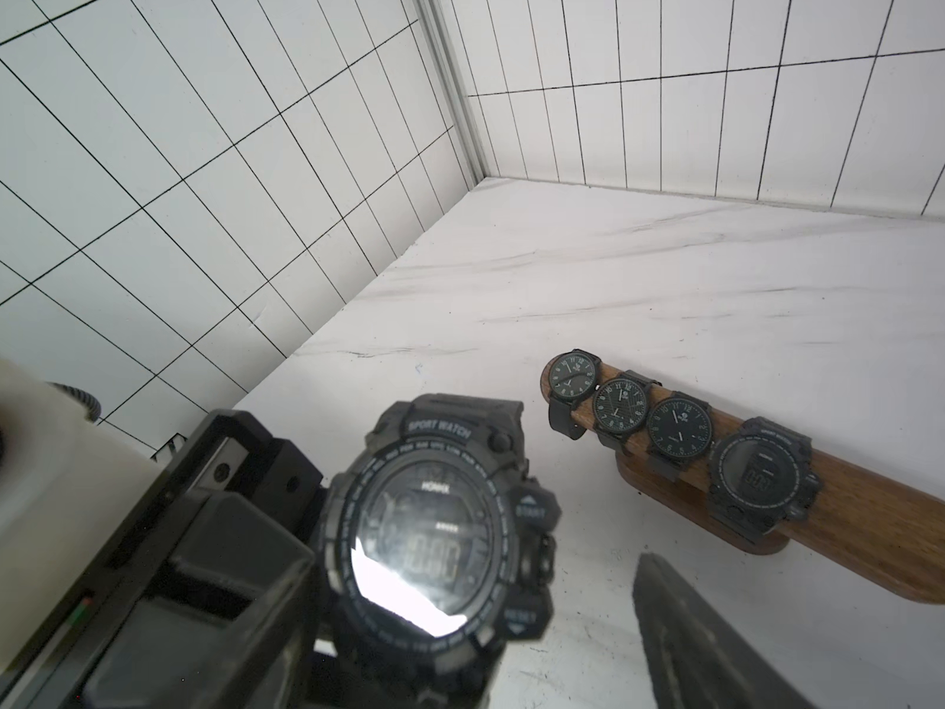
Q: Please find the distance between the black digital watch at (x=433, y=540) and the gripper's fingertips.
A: I'd put it at 2.2 cm.
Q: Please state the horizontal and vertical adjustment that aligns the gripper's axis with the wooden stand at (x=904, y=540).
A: You'd move 21.7 cm right and 8.2 cm down.
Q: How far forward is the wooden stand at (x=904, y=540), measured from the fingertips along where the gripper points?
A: The wooden stand at (x=904, y=540) is 8.0 cm ahead.
